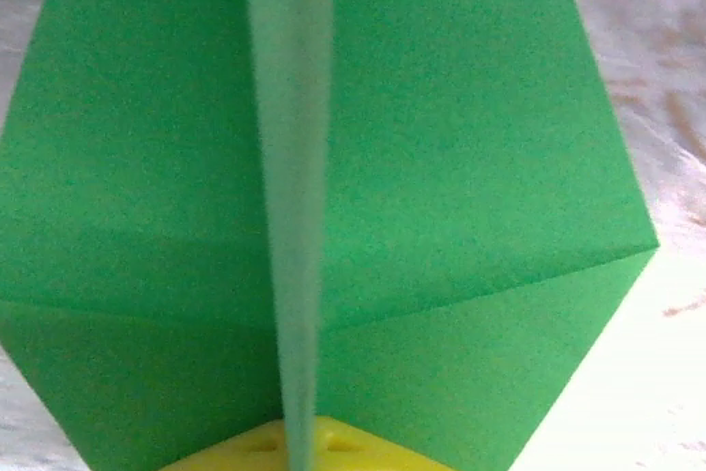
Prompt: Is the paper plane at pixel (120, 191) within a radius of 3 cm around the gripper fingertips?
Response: No

